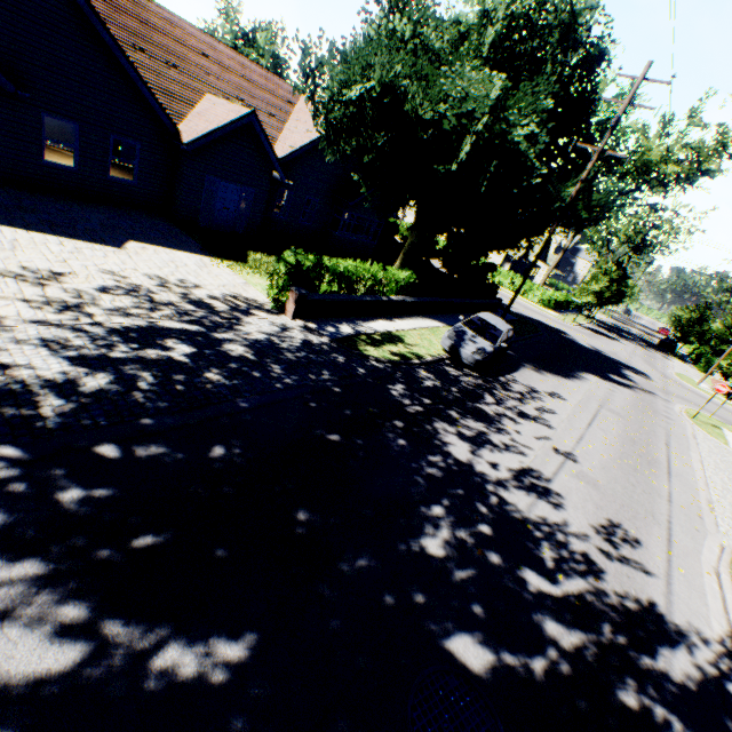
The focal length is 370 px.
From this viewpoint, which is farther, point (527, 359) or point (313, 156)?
point (313, 156)

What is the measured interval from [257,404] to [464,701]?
5.52 metres

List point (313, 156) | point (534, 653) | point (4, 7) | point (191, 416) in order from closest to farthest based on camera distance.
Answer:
point (534, 653), point (191, 416), point (4, 7), point (313, 156)

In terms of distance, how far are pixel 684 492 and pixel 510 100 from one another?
1536 centimetres

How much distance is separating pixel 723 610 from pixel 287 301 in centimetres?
1262

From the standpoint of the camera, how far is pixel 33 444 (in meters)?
4.88

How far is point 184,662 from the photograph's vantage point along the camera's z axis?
11.7 ft

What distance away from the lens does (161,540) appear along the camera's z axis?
14.6 ft

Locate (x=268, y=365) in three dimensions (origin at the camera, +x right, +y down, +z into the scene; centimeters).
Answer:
(-233, -1, 872)

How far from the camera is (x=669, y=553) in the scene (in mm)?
8289

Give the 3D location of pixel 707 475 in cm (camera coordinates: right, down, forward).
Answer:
(1259, 403, 1350)

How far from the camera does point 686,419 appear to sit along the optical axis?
19.8 m

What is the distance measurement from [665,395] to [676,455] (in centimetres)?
1180

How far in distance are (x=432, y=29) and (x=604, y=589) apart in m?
20.1

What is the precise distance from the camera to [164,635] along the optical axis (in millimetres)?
3676

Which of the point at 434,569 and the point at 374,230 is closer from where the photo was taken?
the point at 434,569

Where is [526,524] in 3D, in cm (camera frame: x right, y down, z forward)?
(319, 314, 726)

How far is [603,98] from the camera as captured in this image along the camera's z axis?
1491cm

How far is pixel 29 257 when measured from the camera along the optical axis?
9008 mm

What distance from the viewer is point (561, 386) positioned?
1653 centimetres

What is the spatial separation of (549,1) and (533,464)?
1827cm

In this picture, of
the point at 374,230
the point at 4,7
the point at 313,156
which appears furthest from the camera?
the point at 374,230

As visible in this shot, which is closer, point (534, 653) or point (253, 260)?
point (534, 653)
